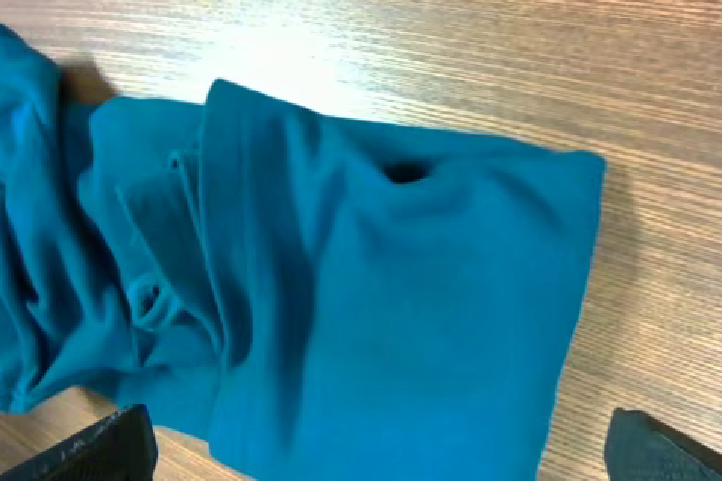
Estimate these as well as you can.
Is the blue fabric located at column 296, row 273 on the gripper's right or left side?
I'm going with left.

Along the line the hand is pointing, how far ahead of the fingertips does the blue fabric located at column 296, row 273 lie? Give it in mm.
Roughly 123 mm.

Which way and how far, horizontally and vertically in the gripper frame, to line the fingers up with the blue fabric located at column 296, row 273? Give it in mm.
It's 43 mm left and 29 mm down.

